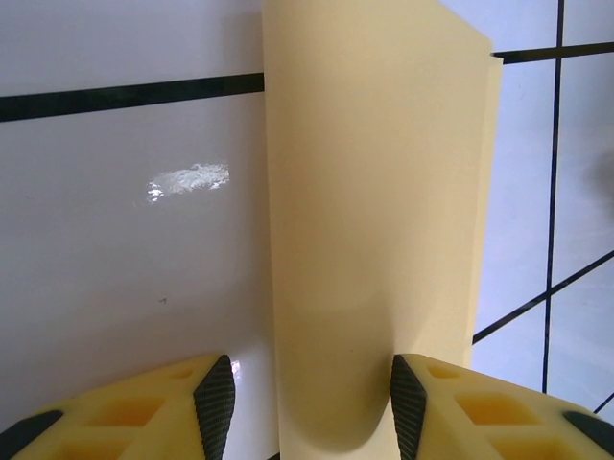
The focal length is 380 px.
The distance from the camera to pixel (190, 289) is 9 cm.
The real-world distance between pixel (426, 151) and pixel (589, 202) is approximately 11 cm.
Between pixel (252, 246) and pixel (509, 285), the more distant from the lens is pixel (509, 285).
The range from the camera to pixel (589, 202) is 17 cm.
